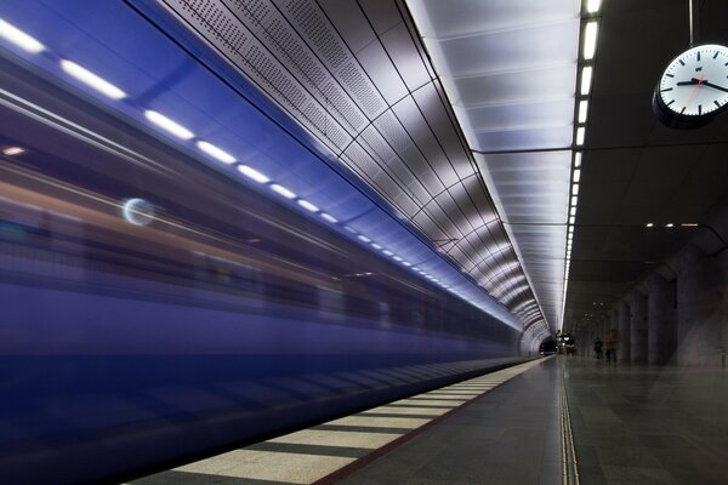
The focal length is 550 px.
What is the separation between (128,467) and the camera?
3.65m

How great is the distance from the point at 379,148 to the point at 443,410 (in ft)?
17.2

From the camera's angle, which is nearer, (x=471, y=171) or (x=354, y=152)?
(x=354, y=152)

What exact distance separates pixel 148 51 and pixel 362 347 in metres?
4.78

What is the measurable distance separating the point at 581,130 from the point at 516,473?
29.0 feet

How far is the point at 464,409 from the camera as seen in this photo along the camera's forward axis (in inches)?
360

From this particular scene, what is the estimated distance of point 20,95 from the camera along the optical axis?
303cm

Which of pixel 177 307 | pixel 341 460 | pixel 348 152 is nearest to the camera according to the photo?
pixel 177 307

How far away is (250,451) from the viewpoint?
5.23 meters

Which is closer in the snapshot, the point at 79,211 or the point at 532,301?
the point at 79,211

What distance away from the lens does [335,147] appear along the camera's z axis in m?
10.4

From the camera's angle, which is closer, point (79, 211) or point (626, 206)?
point (79, 211)

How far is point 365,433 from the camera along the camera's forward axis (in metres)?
6.52

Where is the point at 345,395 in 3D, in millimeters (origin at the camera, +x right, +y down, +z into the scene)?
(-254, 2072, 7387)

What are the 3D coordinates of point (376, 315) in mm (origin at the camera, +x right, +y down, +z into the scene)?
(198, 1144, 8523)

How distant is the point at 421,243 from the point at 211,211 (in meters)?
7.12

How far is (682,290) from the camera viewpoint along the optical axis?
2516 centimetres

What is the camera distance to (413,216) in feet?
51.9

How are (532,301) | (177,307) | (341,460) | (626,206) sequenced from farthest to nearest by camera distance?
1. (532,301)
2. (626,206)
3. (341,460)
4. (177,307)

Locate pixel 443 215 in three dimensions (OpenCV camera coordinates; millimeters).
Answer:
(2420, -831, 16656)

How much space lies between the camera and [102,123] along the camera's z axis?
11.7 feet

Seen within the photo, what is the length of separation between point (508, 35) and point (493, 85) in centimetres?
163

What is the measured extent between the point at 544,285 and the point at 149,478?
121 ft
